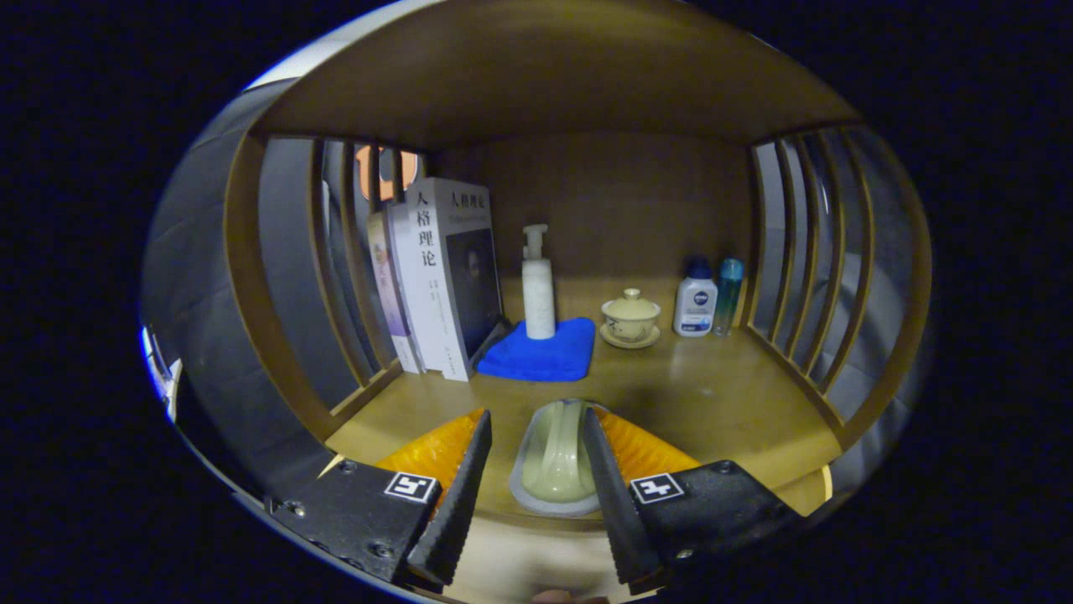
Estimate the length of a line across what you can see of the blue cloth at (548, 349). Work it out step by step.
Real size ≈ 13.5 cm
Endpoints: (489, 349), (593, 349)
Apparent size = 593 - 489 = 104 px
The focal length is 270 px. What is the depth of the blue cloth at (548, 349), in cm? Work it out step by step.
Distance = focal length * real size / apparent size = 270 * 13.5 / 104 = 35.0 cm
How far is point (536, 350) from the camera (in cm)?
35.1
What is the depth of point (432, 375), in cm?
32.6
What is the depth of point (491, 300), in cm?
40.5
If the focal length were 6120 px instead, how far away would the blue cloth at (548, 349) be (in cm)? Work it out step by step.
Distance = focal length * real size / apparent size = 6120 * 13.5 / 104 = 794.4 cm
